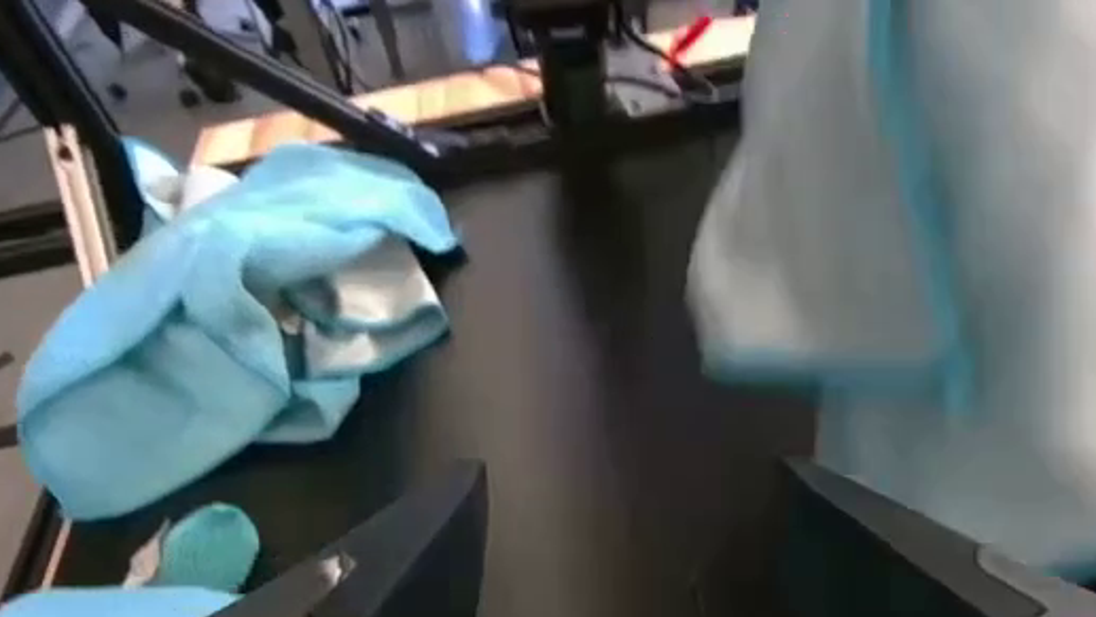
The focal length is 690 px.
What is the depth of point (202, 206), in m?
0.417
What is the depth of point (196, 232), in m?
0.365
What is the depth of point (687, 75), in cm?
57.9
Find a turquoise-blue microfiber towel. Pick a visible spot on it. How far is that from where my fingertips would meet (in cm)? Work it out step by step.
Where the fingertips would meet: at (649, 498), depth ≈ 10.9 cm
Turquoise-blue microfiber towel: at (172, 378), depth ≈ 38.8 cm
Forward = object depth − fingertip depth = 38.8 − 10.9 = 27.9 cm
Right of the fingertips ≈ -24.3 cm
Down from the fingertips ≈ -2.0 cm
Distance = √(forward² + right² + down²) = √(27.9² + (-24.3)² + (-2.0)²) = 37.1 cm
